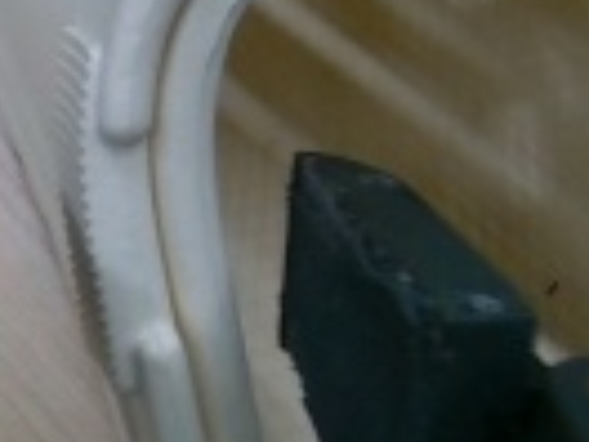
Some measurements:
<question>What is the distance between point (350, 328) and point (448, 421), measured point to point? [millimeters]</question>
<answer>roughly 13 mm</answer>
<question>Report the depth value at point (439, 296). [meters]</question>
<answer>Maybe 0.079 m.</answer>
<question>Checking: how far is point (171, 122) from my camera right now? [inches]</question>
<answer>It's roughly 3.8 in from the lens.</answer>
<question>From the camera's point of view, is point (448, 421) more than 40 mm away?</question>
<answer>Yes</answer>
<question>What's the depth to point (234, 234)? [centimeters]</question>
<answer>Around 18.3 cm.</answer>
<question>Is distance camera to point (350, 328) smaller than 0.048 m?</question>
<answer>No</answer>
